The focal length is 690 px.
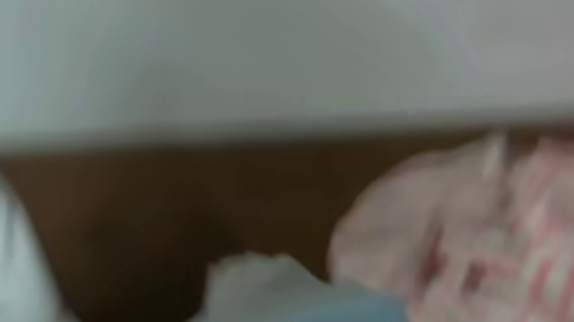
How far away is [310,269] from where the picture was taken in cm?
53.2

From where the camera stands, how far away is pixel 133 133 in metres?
0.544

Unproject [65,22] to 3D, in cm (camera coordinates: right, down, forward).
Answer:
(-13.8, -8.7, 41.9)

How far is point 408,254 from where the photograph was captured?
1.778ft

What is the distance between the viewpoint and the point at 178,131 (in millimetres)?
556

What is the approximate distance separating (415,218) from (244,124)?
15.1cm

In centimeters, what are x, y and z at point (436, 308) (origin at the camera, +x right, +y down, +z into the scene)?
(10.0, 10.3, 51.0)

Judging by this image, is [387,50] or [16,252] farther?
[387,50]

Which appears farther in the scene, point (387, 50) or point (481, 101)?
point (481, 101)

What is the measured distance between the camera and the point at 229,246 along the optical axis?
0.526 metres

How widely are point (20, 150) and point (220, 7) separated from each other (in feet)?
0.671

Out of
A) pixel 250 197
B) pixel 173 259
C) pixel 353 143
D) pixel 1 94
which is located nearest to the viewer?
pixel 1 94

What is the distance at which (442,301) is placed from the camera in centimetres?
51.2

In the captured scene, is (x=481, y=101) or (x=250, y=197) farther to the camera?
(x=481, y=101)

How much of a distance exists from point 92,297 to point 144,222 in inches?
2.80

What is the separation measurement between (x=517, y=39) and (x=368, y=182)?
14.8cm

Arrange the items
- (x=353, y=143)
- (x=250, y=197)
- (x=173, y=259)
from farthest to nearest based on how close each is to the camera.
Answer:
(x=353, y=143) → (x=250, y=197) → (x=173, y=259)

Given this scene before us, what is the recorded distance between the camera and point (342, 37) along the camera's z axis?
0.500 meters

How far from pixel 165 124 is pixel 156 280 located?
125 millimetres

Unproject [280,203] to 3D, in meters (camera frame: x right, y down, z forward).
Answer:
(-0.007, 0.034, 0.556)

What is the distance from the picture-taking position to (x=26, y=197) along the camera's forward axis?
1.650 feet

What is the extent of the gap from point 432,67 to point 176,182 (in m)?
0.211

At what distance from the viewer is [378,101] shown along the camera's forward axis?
0.583 m
